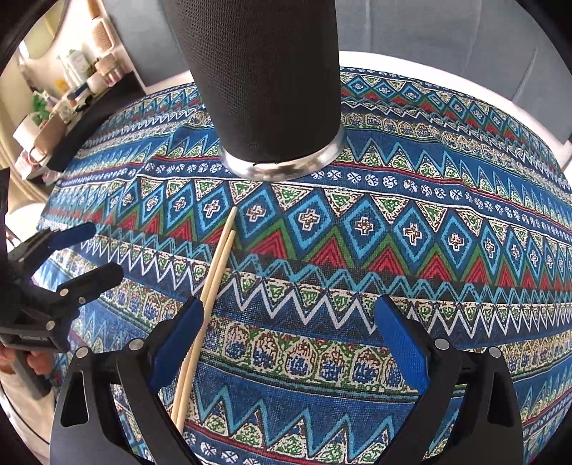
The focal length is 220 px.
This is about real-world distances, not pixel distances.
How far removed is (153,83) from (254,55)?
0.585 metres

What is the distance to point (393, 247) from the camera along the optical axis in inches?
5.14

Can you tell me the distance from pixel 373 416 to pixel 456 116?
0.328 metres

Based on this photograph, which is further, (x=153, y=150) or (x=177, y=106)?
(x=177, y=106)

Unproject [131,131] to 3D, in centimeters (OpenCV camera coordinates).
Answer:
(-26.6, -18.3, 27.4)

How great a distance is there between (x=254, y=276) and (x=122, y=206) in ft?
0.553

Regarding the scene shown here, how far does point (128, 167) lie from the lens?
0.718 ft

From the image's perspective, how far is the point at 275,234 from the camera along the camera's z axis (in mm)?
147

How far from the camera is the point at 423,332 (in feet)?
0.240

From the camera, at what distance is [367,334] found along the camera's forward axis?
0.362 feet

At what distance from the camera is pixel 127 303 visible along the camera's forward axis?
138 mm

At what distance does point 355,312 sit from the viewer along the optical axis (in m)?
0.117

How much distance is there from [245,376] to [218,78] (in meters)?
0.177

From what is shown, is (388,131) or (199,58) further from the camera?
(388,131)

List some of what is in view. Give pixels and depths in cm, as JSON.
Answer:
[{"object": "black holder", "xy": [264, 89], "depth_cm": 10.7}, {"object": "patterned tablecloth", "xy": [393, 250], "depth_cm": 13.0}]

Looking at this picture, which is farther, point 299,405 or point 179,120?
point 179,120

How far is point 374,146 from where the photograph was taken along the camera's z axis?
0.563 feet

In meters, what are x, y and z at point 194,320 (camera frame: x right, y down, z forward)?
(-0.044, 0.039, 0.094)
